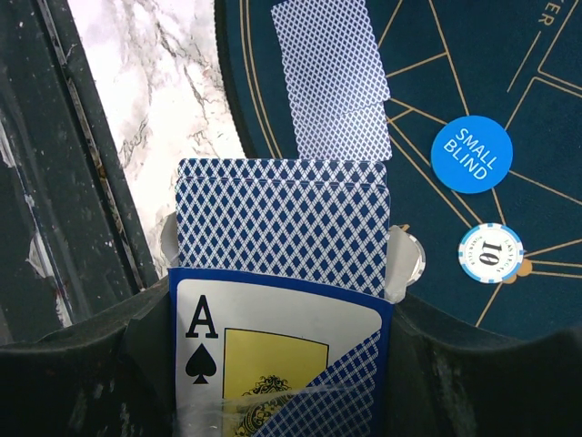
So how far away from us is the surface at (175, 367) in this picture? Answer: ~10.6 cm
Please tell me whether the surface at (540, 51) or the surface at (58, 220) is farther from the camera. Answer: the surface at (58, 220)
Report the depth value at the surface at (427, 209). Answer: ~24.1 cm
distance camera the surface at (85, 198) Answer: ~29.2 cm
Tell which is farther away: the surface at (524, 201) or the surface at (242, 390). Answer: the surface at (524, 201)
